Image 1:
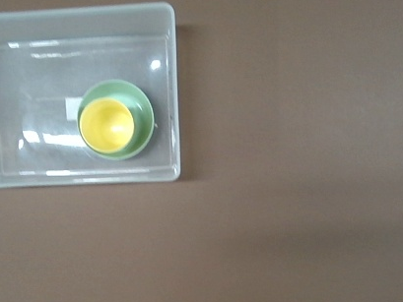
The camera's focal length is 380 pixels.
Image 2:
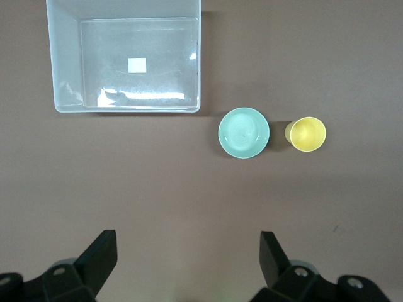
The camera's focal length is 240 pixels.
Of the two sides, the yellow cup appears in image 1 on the left.
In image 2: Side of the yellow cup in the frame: right.
